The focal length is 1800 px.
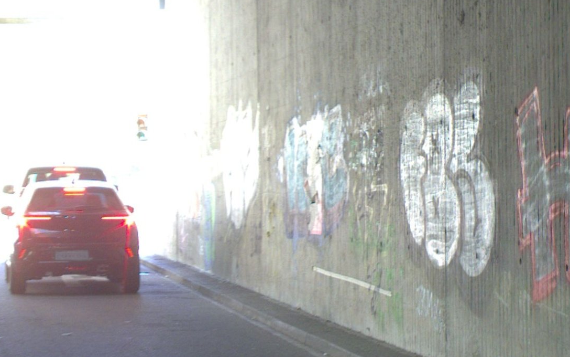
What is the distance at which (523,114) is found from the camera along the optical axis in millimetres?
12182

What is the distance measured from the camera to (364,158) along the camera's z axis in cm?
1732

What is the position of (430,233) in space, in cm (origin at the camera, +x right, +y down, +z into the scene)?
(119, 44, 1470)

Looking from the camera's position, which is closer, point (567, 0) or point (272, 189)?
point (567, 0)

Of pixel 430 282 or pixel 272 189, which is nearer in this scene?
pixel 430 282

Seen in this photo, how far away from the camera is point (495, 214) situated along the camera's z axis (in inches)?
506

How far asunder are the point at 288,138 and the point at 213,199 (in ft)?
24.0

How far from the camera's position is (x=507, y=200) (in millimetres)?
12488

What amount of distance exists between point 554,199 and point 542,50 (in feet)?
3.21

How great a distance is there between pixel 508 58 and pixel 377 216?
4.48 metres

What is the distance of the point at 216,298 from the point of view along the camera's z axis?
2481 centimetres

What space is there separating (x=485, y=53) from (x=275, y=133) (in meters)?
9.81

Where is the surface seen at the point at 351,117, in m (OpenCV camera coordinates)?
(0.67, -0.60, 17.88)

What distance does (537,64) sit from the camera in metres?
11.9

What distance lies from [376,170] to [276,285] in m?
6.01

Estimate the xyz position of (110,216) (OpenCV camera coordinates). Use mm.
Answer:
(-2344, 501, 24186)

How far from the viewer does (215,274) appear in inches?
1112

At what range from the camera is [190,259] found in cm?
3201

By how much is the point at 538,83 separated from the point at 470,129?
171cm

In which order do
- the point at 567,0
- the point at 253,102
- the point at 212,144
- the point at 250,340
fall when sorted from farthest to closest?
the point at 212,144, the point at 253,102, the point at 250,340, the point at 567,0

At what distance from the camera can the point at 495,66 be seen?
12.8m

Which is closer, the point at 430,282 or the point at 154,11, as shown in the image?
the point at 430,282

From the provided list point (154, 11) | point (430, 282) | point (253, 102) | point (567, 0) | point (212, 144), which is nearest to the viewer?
point (567, 0)
